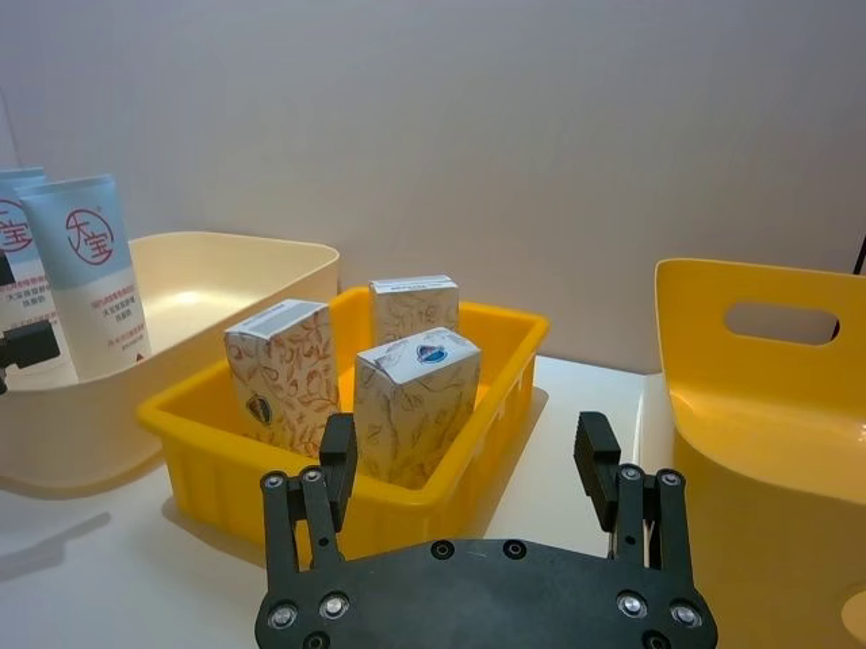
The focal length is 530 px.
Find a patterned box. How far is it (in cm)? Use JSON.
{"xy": [280, 350], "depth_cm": 30.8}
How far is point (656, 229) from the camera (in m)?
0.447
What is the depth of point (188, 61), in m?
0.569
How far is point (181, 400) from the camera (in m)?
0.305
